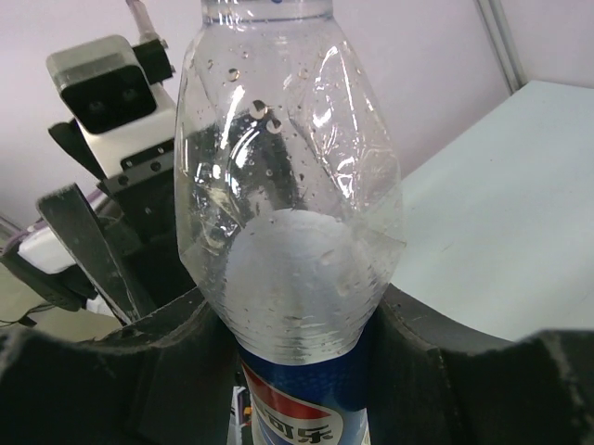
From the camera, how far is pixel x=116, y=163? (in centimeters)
~22.0 cm
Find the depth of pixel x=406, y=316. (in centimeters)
~8.7 cm
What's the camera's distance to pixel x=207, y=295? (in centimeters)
~9.6 cm
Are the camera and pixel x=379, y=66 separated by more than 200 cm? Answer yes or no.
No
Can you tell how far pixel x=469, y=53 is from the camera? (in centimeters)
~78.3 cm
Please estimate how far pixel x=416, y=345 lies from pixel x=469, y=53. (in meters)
~0.890 m
